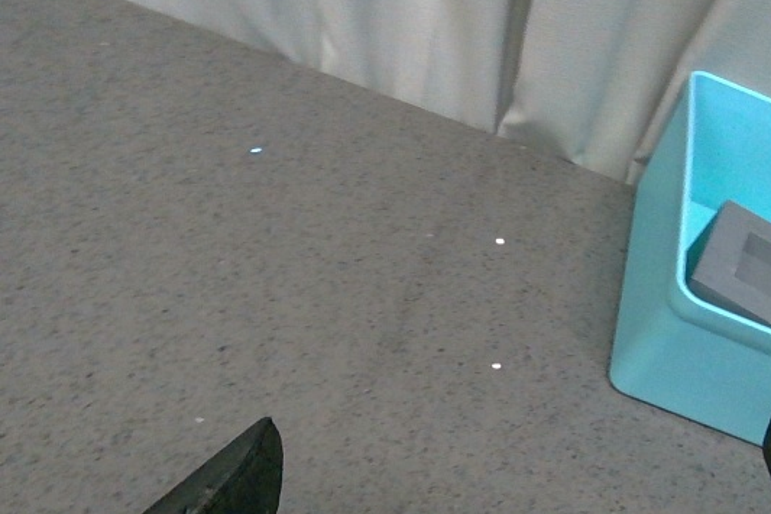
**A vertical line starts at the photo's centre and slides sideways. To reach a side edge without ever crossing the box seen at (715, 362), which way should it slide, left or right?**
Left.

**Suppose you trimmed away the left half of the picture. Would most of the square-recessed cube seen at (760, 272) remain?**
Yes.

